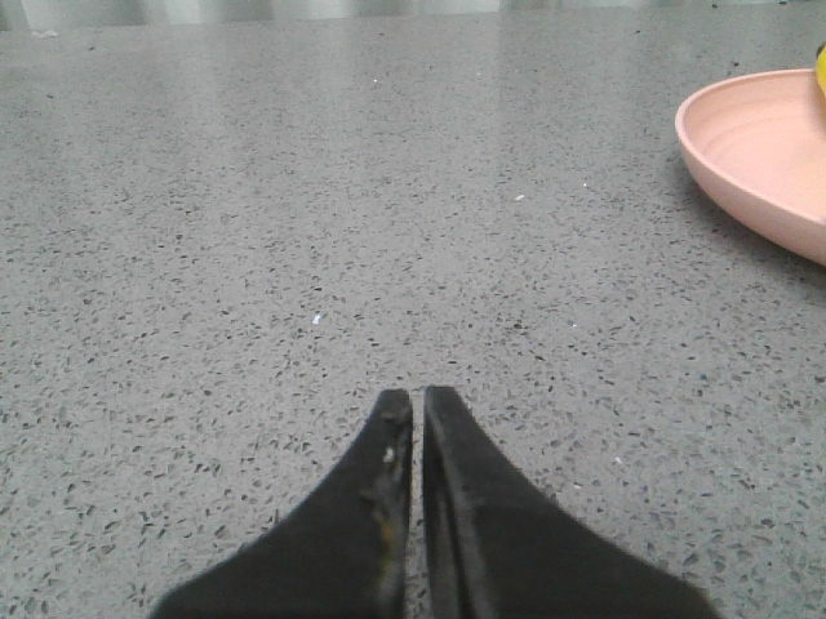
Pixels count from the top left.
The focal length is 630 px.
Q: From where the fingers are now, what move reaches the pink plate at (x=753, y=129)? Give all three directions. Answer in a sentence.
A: In the end effector's own frame, reaching the pink plate at (x=753, y=129) takes a move of 17.4 cm right, 3.1 cm up and 23.0 cm forward.
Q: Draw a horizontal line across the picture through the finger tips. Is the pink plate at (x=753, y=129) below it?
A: No.
